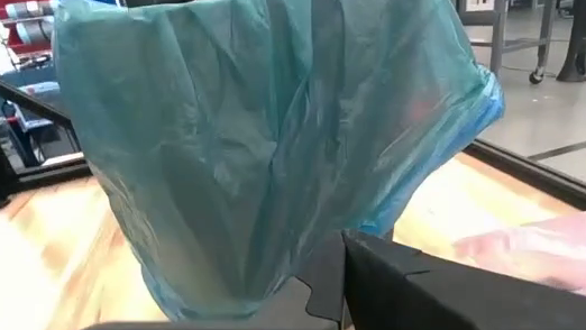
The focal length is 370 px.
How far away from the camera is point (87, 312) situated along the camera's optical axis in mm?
345

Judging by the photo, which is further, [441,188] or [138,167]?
[441,188]

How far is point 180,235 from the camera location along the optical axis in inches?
6.82

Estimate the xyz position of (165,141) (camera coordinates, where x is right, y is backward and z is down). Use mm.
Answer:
(-55, -161, -10)

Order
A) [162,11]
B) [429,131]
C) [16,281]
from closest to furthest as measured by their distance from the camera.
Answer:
[162,11] < [429,131] < [16,281]

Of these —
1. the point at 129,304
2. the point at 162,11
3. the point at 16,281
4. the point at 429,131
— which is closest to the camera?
the point at 162,11

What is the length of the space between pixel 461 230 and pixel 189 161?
30.4 centimetres

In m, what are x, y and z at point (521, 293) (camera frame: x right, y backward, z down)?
(0.032, -0.049, 0.018)

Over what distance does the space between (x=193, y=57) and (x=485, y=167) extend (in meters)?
0.433

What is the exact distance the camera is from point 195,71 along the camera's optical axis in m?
0.160

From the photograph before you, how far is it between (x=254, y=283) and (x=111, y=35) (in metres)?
0.129

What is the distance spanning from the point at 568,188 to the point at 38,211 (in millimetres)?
730

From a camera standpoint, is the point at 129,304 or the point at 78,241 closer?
the point at 129,304

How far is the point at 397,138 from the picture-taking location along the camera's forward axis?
18.3cm

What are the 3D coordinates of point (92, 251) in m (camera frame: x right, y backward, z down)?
(-0.244, -0.446, 0.107)

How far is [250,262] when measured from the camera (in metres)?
0.181

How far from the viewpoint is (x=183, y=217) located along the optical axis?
17.0cm

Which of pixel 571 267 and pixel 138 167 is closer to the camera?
pixel 138 167

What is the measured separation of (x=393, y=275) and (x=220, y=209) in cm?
11.8

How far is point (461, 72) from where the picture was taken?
0.185 m

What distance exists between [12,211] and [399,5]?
0.679m

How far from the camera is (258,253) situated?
181 mm

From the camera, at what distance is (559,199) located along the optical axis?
0.379 metres
